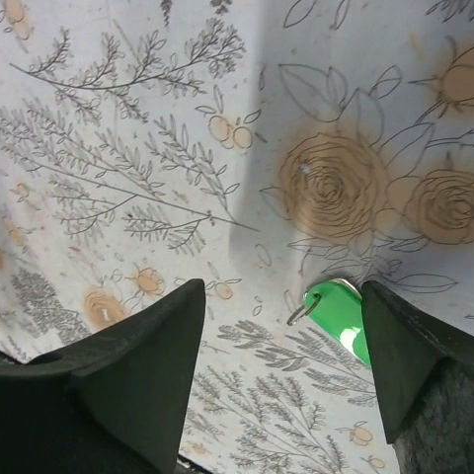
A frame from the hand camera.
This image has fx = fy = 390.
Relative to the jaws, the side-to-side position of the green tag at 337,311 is 2.2 centimeters to the right.
